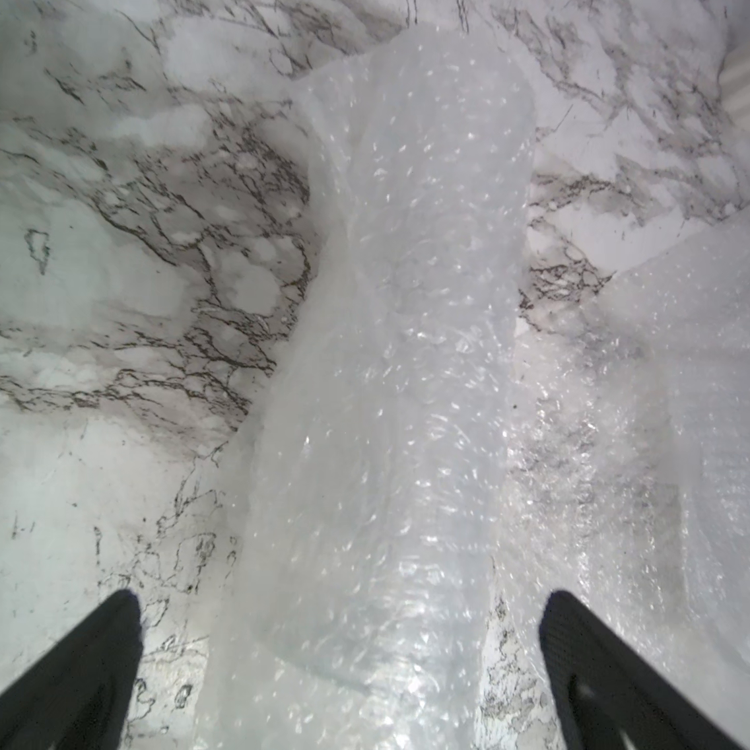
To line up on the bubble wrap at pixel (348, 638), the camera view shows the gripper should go down.
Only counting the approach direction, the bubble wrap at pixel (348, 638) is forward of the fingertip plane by 0.6 inches.
